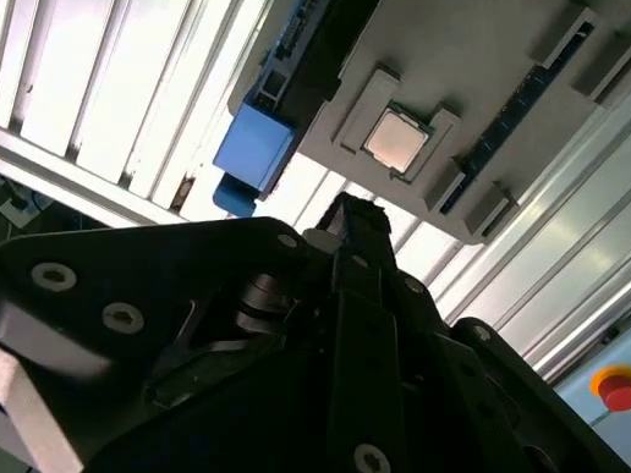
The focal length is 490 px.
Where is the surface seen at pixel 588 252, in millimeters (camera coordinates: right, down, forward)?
(212, 12, 371)

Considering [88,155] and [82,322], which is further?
[88,155]

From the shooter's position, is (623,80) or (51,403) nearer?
(51,403)

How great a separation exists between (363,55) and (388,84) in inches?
0.91

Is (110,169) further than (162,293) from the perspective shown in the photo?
Yes

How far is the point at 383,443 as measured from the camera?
0.067 m

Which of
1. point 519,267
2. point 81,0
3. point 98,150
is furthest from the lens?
point 519,267

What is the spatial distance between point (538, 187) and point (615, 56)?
0.098 metres

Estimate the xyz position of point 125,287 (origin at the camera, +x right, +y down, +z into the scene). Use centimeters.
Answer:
(-3.2, 0.9, 8.3)

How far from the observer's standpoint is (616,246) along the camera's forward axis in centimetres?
36.7

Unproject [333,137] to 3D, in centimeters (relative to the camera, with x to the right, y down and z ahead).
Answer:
(1.2, -6.6, 32.6)

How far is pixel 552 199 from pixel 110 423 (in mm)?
350

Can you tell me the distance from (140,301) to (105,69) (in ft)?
0.949

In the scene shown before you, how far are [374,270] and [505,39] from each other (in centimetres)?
23.4

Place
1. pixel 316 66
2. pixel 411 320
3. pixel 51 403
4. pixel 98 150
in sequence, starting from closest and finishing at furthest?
pixel 51 403 < pixel 411 320 < pixel 316 66 < pixel 98 150

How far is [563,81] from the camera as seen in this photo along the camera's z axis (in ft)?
0.992

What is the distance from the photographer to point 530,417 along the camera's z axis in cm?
10.0

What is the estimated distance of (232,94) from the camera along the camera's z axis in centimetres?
31.8

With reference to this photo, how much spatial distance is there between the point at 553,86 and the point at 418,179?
9.8cm

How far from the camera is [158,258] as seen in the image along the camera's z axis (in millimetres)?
94

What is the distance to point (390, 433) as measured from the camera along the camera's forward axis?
0.069 m

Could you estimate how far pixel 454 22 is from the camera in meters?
0.289

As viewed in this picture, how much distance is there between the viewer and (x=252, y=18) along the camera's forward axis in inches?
11.91
